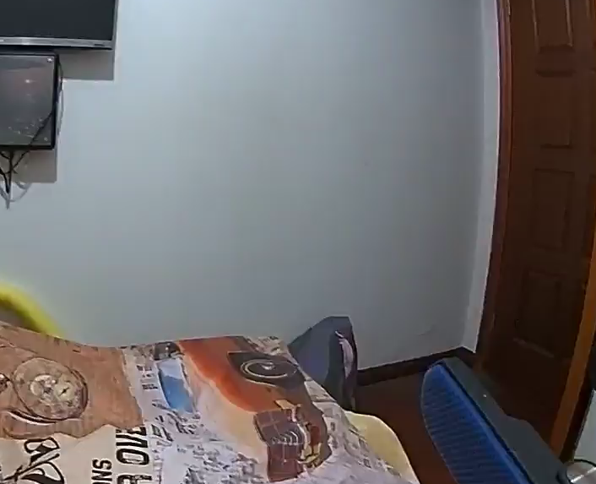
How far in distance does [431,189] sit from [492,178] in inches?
14.35

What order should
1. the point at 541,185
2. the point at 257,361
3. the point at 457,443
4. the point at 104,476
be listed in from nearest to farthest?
the point at 457,443 → the point at 104,476 → the point at 257,361 → the point at 541,185

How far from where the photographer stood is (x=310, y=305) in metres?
2.001

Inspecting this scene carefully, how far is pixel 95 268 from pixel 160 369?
0.711 metres

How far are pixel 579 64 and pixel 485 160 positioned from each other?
2.234 feet

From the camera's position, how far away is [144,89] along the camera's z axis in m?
1.556

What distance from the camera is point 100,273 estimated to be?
1.583 m

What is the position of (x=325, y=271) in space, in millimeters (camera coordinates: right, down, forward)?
(107, 114, 2010)

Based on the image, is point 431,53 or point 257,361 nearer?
point 257,361

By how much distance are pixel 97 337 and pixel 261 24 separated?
1219mm

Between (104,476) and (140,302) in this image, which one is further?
(140,302)

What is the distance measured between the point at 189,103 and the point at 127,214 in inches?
16.48

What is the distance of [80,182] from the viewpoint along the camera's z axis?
1507 millimetres

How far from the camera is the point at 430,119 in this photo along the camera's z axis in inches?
85.04

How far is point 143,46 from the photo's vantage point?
5.017 feet

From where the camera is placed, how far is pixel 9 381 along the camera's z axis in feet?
2.306

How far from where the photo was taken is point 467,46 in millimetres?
2226

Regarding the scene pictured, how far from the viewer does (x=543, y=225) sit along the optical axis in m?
2.073

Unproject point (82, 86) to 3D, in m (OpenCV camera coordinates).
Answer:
(-0.658, -0.484, 1.456)

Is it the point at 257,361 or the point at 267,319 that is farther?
the point at 267,319

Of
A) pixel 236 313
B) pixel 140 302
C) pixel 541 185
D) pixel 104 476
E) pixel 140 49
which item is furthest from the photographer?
pixel 541 185

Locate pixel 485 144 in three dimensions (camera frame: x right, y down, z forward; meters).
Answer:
(0.914, -0.451, 2.352)

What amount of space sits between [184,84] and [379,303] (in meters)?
1.195
